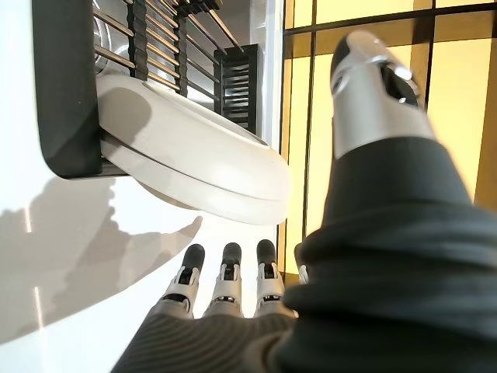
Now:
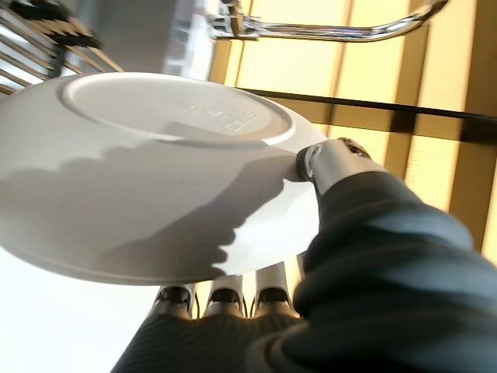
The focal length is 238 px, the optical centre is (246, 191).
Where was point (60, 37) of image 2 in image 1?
[184, 7]
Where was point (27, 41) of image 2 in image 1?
[159, 18]
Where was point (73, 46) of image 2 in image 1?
[192, 14]
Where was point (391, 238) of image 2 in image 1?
on the gripper
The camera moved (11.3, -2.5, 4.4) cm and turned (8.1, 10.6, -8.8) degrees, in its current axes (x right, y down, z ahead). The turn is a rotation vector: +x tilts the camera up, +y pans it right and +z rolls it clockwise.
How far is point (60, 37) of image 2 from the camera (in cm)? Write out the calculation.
Same point in image 1: (184, 7)
Lens distortion: small
Corrected for the turn = (184, 7) rotated by (-8.1, -10.6, 8.8) degrees = (169, 38)
Parallax in x = 169 − 60 = 109 px
Pixels from centre = 169 − 246 = -77 px
Depth = (focal length × move right − pixels from centre × move ahead) / parallax = (238 × 11.3 − (-77) × 4.4) / 109 = (2689.4 − (-338.8)) / 109 = 3028.2 / 109 = 27.8 cm
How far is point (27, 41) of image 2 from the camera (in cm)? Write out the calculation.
Same point in image 1: (159, 18)
Lens distortion: small
Corrected for the turn = (159, 18) rotated by (-8.1, -10.6, 8.8) degrees = (142, 41)
Parallax in x = 142 − 27 = 115 px
Pixels from centre = 142 − 246 = -104 px
Depth = (focal length × move right − pixels from centre × move ahead) / parallax = (238 × 11.3 − (-104) × 4.4) / 115 = (2689.4 − (-457.6)) / 115 = 3147 / 115 = 27.4 cm
